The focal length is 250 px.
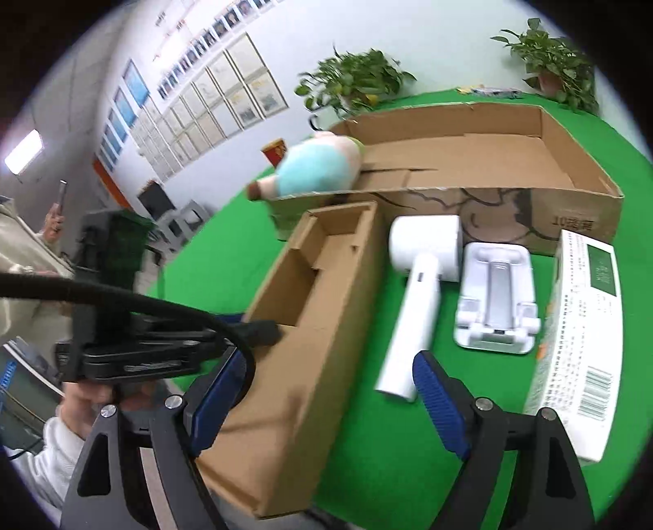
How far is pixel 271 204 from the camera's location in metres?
0.29

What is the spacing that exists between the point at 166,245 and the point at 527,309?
3.49 metres

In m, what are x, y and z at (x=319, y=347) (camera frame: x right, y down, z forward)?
(-0.005, 0.040, 0.150)

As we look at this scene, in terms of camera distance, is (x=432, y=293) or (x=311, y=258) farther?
(x=311, y=258)

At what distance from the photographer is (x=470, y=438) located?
0.06 m

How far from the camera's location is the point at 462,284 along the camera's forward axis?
184 millimetres

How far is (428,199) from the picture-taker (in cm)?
19.7

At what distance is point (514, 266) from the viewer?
0.17m

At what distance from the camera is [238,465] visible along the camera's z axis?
0.365 feet

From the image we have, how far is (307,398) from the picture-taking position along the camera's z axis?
0.422 ft

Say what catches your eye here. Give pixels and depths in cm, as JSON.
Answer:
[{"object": "white hair dryer", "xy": [416, 285], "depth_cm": 17.1}]

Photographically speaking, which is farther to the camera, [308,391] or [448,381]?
[308,391]

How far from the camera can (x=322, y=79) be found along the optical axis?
90.9 centimetres

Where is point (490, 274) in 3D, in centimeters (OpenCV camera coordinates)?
(12.8, -0.6, 16.9)

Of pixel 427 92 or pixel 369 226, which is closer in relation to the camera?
pixel 369 226

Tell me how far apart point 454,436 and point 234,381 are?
0.292 feet

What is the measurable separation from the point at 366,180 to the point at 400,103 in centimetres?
79.1

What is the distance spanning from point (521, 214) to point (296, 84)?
1.54 meters
